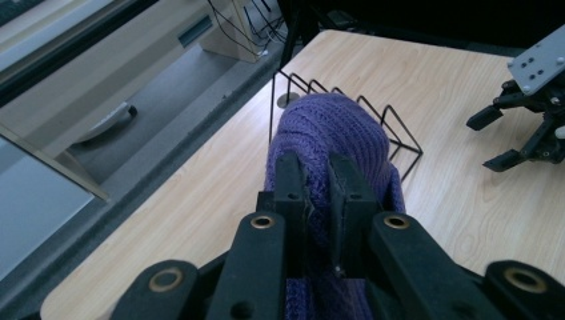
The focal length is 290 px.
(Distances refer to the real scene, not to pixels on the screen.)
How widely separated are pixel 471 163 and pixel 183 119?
4.931 feet

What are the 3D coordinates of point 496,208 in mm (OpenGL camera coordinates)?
(270, -62, -359)

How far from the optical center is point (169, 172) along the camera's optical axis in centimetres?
141.2

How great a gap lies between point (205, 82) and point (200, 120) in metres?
0.35

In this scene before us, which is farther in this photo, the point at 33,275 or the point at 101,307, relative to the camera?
the point at 33,275

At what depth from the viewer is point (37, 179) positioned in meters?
1.19

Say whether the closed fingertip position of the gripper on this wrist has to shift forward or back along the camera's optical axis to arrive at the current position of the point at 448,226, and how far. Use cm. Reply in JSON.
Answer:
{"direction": "forward", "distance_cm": 25.0}

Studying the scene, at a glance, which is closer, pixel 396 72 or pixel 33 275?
pixel 396 72

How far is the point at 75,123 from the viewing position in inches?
48.69

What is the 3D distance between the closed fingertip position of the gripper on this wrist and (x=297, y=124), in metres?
0.03

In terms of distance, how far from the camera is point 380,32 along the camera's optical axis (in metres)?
1.58

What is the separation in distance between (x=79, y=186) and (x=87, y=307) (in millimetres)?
1100

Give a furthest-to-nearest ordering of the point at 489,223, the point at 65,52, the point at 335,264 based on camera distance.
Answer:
the point at 65,52
the point at 489,223
the point at 335,264

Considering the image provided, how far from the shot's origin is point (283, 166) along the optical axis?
9.6 centimetres

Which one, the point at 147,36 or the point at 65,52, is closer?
the point at 65,52

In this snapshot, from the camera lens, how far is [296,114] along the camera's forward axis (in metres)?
0.14

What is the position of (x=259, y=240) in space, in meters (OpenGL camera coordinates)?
(-0.005, -0.018, -0.064)

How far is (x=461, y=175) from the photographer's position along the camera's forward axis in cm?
39.7

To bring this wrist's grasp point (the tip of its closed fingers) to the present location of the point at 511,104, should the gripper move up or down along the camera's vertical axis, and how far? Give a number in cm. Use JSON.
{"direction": "up", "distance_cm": 7.7}

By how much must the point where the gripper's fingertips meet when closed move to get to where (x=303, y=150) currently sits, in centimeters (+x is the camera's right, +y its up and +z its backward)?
(-0.2, 1.0, 0.0)

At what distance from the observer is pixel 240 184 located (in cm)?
49.4

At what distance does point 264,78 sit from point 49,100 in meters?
1.01

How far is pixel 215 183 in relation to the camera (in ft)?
1.68

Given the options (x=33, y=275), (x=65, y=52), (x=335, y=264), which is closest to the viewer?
(x=335, y=264)

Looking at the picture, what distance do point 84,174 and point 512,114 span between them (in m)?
1.78

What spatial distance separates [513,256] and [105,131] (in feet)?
6.62

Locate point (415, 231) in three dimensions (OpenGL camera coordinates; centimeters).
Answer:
(3.1, -1.7, -6.7)
